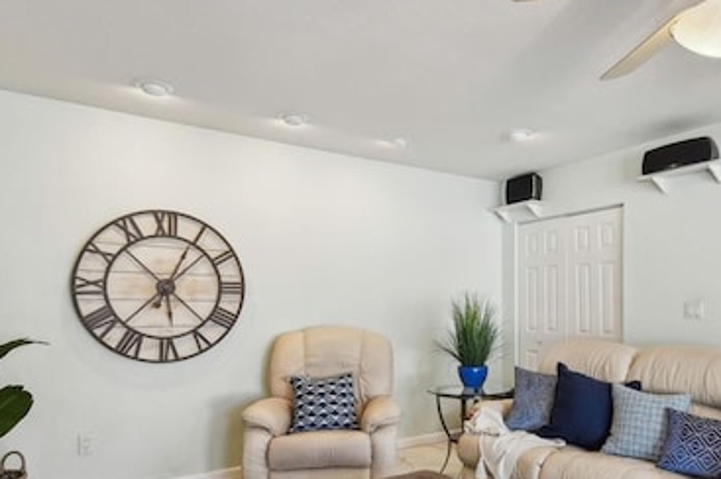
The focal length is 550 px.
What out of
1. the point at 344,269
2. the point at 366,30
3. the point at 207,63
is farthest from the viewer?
the point at 344,269

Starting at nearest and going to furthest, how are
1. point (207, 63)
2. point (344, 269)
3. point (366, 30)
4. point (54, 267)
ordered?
point (366, 30)
point (207, 63)
point (54, 267)
point (344, 269)

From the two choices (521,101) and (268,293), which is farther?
(268,293)

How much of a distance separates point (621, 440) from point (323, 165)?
295 centimetres

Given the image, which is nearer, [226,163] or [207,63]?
[207,63]

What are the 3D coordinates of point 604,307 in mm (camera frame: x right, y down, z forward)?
(1929, 531, 4066)

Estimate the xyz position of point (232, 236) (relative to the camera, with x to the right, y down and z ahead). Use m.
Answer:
(-0.85, 0.01, 4.08)

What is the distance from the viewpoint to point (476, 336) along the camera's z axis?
163 inches

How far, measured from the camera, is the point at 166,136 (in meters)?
3.95

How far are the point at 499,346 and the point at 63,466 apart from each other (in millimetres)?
3452

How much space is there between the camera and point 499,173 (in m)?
4.97

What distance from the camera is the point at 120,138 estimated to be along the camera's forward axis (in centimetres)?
383

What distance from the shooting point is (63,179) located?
12.1 ft

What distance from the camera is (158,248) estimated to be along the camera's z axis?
12.6 feet

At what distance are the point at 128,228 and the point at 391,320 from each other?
2.02 m

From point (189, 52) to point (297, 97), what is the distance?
67 cm

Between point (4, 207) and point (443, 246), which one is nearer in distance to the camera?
point (4, 207)

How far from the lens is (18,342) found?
114 inches

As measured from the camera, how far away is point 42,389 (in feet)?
11.4

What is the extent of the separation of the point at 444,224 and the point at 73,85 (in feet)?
9.34

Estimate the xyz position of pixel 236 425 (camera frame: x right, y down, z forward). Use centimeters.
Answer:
(-85, 132, 393)

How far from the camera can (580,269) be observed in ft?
14.2

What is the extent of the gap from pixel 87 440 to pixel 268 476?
1.18 m
